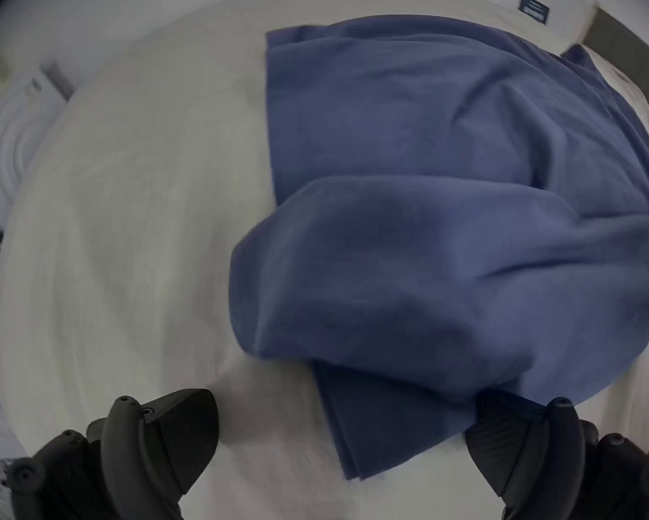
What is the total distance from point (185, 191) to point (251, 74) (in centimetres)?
10.7

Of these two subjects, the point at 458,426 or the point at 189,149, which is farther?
the point at 189,149

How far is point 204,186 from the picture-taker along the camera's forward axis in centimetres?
11.2

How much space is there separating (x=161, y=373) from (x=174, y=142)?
0.453 ft

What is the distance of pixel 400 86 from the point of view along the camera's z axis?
0.106 metres

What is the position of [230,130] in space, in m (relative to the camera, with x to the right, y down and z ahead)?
(-0.056, -0.077, 0.123)

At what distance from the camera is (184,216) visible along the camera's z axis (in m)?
0.108

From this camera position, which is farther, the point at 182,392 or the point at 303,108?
the point at 303,108

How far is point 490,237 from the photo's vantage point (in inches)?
2.85

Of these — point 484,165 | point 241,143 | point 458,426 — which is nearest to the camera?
point 458,426

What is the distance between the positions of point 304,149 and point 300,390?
0.100 m

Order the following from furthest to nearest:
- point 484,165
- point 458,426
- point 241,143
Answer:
point 241,143 > point 484,165 > point 458,426

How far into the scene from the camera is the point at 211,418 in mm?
73

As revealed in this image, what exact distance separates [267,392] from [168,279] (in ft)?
0.228

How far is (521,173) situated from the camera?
0.087m

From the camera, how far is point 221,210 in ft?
0.349

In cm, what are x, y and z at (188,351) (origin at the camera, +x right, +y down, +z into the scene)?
(-6.1, 3.9, 9.1)

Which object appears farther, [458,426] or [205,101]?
[205,101]

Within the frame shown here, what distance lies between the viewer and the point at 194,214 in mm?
108

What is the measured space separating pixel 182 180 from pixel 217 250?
54 mm

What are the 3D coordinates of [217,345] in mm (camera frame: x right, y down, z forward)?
(-46, 35, 92)

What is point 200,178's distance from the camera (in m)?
0.114

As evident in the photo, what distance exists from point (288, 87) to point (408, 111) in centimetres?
6.7
